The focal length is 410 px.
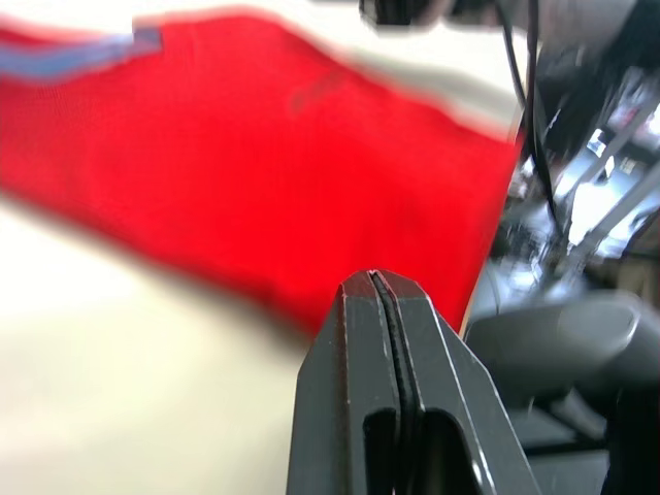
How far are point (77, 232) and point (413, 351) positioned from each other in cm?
10.7

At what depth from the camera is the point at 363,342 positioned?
6.4cm

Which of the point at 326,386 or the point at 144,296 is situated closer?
the point at 326,386

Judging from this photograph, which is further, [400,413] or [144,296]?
[144,296]

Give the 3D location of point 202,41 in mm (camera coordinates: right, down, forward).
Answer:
(-71, -114, 225)

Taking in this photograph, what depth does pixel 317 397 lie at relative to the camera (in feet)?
0.192

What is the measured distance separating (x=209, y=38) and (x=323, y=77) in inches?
2.67

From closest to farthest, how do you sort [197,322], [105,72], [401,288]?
[401,288] < [197,322] < [105,72]

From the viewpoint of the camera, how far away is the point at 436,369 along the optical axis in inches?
2.39

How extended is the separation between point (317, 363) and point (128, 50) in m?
0.205

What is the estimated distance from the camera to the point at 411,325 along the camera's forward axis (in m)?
0.067

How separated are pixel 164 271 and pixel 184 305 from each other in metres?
0.014

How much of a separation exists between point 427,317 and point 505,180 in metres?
0.152

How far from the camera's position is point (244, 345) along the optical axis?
0.106m

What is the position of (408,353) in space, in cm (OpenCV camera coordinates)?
(1.2, 1.6, 6.3)

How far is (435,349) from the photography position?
6.4 centimetres

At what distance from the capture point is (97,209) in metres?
0.125

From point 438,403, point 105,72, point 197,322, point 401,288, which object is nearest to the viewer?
point 438,403

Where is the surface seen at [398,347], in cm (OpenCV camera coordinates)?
(1.1, 1.6, 6.5)

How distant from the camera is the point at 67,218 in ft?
0.401

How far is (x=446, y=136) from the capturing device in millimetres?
217
